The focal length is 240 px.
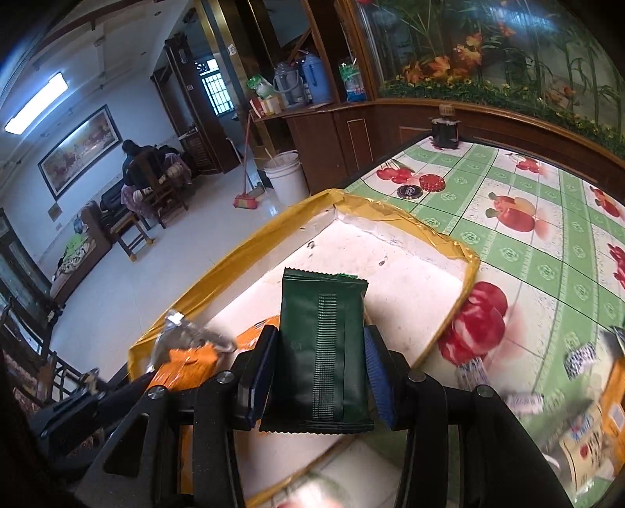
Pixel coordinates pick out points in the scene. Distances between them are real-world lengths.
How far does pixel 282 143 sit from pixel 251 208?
25.55 inches

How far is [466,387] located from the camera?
0.405 feet

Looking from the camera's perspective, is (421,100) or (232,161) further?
(232,161)

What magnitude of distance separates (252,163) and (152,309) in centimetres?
176.8

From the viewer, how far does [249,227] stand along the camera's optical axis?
1.870 m

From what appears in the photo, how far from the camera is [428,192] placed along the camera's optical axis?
30.0 cm

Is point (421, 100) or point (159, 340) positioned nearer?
point (159, 340)

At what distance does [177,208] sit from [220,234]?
1415mm

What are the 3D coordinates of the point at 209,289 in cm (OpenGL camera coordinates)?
(-11.0, -2.0, -22.6)

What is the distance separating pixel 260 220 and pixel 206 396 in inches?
76.25

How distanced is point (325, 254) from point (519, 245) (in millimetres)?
222

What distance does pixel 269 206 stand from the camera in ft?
6.607

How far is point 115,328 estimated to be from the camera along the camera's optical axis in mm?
1471

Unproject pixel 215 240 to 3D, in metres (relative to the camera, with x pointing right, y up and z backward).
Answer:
(-0.872, 0.238, -1.891)

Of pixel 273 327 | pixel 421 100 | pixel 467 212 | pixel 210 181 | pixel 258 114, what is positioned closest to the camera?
pixel 273 327

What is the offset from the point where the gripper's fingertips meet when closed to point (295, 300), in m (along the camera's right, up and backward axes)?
(-0.014, 0.019, 0.000)

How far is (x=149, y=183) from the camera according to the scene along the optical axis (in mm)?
2192

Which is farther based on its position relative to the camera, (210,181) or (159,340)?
(210,181)

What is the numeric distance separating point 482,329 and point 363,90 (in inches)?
54.03

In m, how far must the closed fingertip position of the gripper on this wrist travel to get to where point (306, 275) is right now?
0.037

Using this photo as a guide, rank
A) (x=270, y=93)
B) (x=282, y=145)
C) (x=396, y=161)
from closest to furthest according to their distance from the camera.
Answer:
(x=396, y=161)
(x=270, y=93)
(x=282, y=145)

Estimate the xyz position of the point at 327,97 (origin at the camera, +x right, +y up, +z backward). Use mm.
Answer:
(51, 1054, -1206)

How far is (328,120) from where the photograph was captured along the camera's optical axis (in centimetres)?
117.9

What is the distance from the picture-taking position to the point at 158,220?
2548mm

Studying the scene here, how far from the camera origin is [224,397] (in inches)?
2.51

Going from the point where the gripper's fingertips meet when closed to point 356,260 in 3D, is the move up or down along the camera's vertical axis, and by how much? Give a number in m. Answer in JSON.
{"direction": "up", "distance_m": 0.046}

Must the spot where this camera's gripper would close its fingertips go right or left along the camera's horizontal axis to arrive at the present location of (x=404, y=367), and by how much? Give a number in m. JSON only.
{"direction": "right", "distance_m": 0.031}
